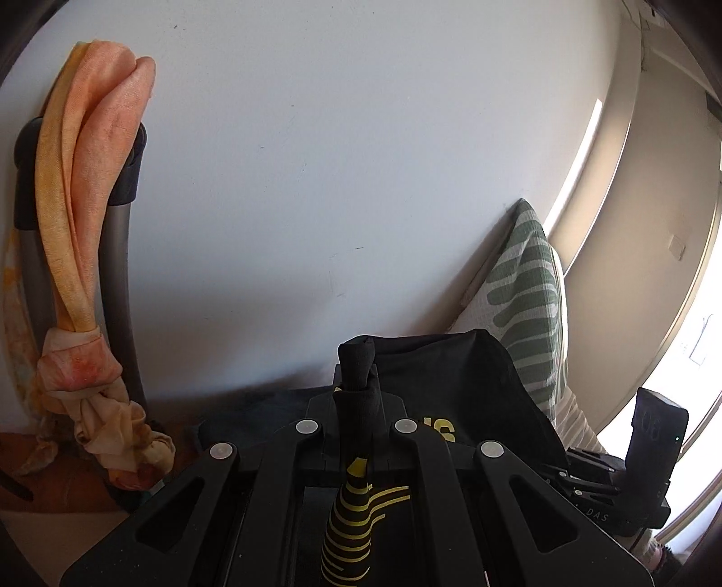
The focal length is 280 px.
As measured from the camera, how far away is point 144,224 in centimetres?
13.2

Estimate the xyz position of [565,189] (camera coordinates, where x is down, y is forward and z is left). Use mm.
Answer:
(-349, 636, -665)

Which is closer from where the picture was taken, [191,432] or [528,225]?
[191,432]

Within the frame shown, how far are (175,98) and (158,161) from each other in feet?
0.128

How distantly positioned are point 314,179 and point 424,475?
0.649ft

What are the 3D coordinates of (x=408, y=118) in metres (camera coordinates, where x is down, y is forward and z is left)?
(-0.160, 0.202, -0.047)

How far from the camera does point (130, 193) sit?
3.05 inches

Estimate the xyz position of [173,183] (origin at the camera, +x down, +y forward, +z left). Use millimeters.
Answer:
(-71, 130, 111)

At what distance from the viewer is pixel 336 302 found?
0.306m

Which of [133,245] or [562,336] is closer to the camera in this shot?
[133,245]

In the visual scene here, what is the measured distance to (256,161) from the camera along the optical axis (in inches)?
6.20

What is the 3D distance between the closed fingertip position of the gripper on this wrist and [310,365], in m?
0.233

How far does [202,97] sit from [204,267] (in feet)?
0.392

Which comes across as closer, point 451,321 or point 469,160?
point 469,160

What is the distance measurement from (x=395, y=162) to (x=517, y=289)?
365mm

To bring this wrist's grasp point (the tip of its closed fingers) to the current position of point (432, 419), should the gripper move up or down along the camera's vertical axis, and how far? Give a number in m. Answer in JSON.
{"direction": "down", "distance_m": 0.066}

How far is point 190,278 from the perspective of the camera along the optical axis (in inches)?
7.02

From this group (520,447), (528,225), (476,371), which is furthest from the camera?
(528,225)

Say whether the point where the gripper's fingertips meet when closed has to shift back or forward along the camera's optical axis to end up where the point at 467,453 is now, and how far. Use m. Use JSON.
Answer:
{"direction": "back", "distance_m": 0.060}

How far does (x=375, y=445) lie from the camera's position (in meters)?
0.075

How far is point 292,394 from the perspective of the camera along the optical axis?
0.302m

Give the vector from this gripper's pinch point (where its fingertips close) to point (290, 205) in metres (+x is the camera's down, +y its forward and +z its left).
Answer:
(-0.106, 0.066, 0.049)

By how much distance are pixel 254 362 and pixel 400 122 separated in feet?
0.908

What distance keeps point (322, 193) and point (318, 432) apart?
18.0 cm

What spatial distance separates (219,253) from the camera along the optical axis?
0.183 m

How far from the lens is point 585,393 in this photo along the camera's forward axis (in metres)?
0.792

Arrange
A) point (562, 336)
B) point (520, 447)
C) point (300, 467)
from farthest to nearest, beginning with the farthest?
point (562, 336)
point (520, 447)
point (300, 467)
